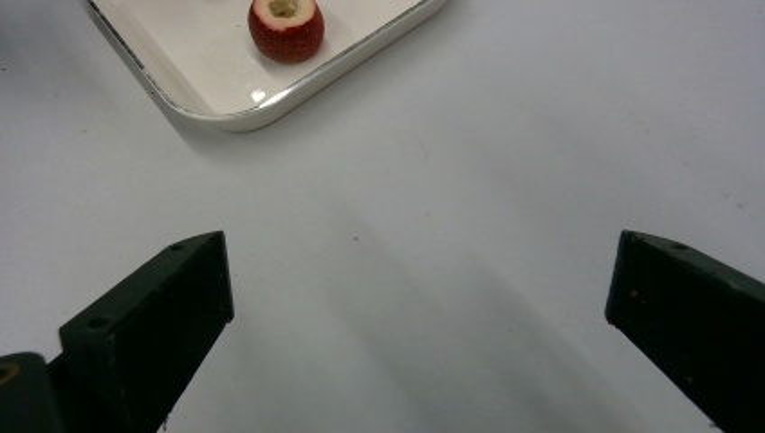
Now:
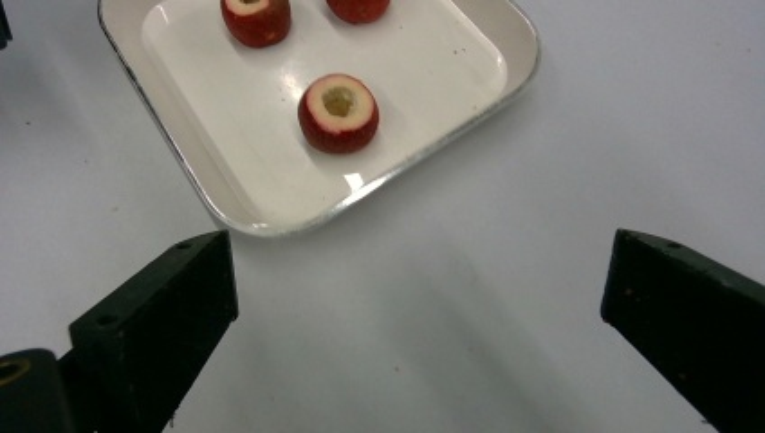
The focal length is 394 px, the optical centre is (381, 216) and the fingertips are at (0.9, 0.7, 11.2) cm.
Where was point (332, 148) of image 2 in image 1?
[283, 54]
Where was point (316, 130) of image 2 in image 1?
[263, 31]
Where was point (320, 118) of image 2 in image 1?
[265, 18]
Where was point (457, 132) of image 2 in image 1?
[393, 20]
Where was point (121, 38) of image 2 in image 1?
out of view
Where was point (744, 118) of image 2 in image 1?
out of view
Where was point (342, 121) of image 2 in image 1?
[286, 20]
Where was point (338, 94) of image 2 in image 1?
[283, 3]
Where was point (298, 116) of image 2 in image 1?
[248, 23]
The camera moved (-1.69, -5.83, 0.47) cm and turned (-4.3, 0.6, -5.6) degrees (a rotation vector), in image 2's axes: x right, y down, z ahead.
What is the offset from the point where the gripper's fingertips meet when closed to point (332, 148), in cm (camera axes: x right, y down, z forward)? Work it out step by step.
Same point in image 1: (283, 54)
Lens distortion: small
With the camera's turn undone = (283, 54) rotated by (4.3, -0.6, 5.6) degrees = (293, 8)
Disparity in y = 8 − 148 = -140 px
Pixels from centre = 8 − 216 = -208 px
Depth = (focal length × move down − pixels from centre × move ahead) / disparity = (394 × (-5.83) − (-208) × 0.47) / (-140) = (-2297.02 − (-97.76)) / (-140) = -2199.26 / (-140) = 15.7 cm
Right of the camera = (x − centre x) × depth / focal length = (332 − 381) × 15.7 / 394 = -2.0 cm
Down from the camera = (y − centre y) × depth / focal length = (148 − 216) × 15.7 / 394 = -2.7 cm
Offset = (right, down, depth) − fingertips = (-2.0, -2.7, 15.7) − (0.9, 0.7, 11.2) = (-2.9, -3.4, 4.5) cm
Between the fingers? no
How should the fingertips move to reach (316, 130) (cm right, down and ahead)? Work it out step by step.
Same point in image 1: (263, 31)
Lens distortion: small
With the camera's turn undone = (263, 31) rotated by (4.3, -0.6, 5.6) degrees = (275, -19)
Disparity in y = -19 − 130 = -149 px
Pixels from centre = -19 − 216 = -235 px
Depth = (focal length × move down − pixels from centre × move ahead) / disparity = (394 × (-5.83) − (-235) × 0.47) / (-149) = (-2297.02 − (-110.45)) / (-149) = -2186.57 / (-149) = 14.7 cm
Right of the camera = (x − centre x) × depth / focal length = (316 − 381) × 14.7 / 394 = -2.4 cm
Down from the camera = (y − centre y) × depth / focal length = (130 − 216) × 14.7 / 394 = -3.2 cm
Offset = (right, down, depth) − fingertips = (-2.4, -3.2, 14.7) − (0.9, 0.7, 11.2) = (-3.3, -3.9, 3.5) cm
Between the fingers? no
